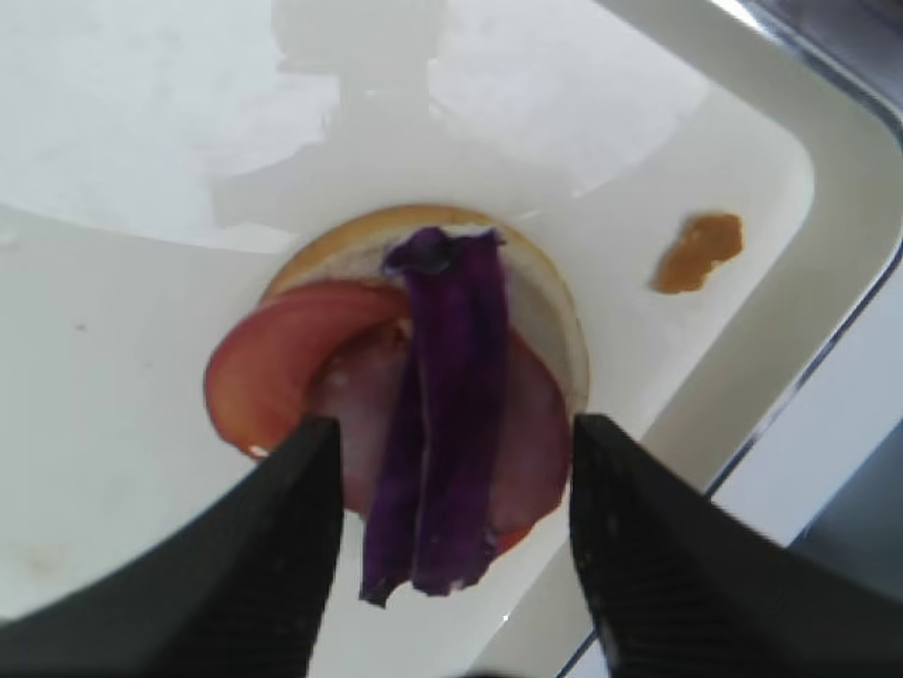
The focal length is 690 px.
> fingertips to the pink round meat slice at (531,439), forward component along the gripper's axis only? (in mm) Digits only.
34
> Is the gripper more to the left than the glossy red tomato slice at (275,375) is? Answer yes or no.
No.
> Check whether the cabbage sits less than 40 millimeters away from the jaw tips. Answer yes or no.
Yes.
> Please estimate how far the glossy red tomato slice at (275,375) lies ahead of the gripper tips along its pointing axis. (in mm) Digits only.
43
